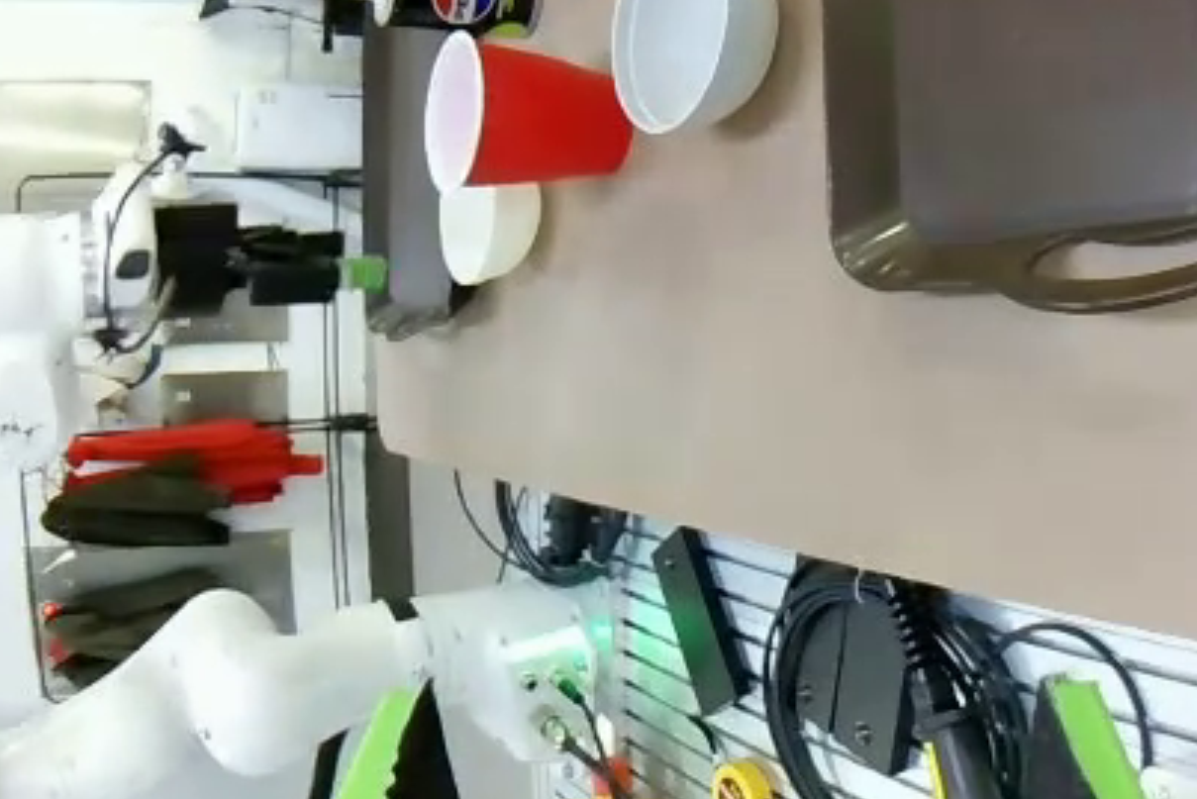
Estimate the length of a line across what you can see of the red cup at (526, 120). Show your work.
Real size ≈ 8.2 cm
Opposite edges: (519, 48), (533, 184)
Apparent size = sqrt((533 - 519)^2 + (184 - 48)^2) = 137 px
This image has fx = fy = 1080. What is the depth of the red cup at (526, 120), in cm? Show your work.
Distance from the camera = focal length * real size / apparent size = 1080 * 8.2 / 137 = 64.6 cm
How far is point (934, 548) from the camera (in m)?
0.452
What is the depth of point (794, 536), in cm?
53.5
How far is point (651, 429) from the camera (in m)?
0.647
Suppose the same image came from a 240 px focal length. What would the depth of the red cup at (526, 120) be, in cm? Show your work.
Distance from the camera = focal length * real size / apparent size = 240 * 8.2 / 137 = 14.4 cm
